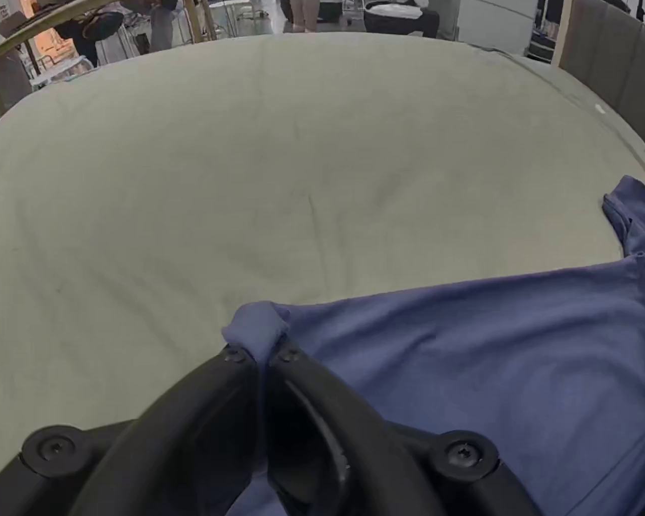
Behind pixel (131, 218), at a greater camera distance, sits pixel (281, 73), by 193 millimetres.
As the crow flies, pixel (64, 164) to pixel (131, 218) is 194 millimetres.
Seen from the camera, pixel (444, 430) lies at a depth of 133 millimetres.
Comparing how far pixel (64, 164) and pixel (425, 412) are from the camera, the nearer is pixel (425, 412).
